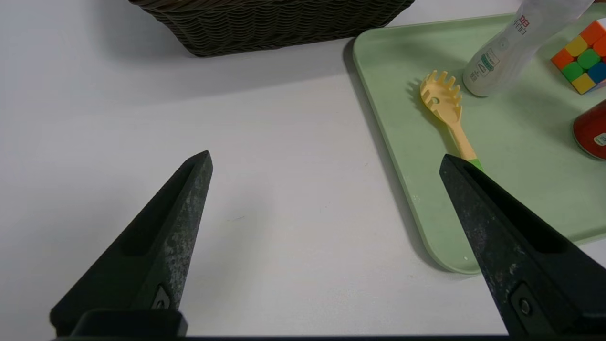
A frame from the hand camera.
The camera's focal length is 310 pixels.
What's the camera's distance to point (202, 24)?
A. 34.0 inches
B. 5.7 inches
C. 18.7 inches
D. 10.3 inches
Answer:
D.
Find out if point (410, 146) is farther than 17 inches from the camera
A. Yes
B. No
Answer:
B.
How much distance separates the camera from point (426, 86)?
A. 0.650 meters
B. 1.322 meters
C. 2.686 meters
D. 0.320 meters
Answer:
D.
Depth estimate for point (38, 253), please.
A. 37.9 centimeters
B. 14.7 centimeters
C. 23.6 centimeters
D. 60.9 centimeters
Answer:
C.
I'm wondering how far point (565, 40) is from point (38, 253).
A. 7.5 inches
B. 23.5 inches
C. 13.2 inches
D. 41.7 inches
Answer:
B.
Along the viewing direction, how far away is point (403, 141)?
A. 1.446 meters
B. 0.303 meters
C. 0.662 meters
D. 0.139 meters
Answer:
B.
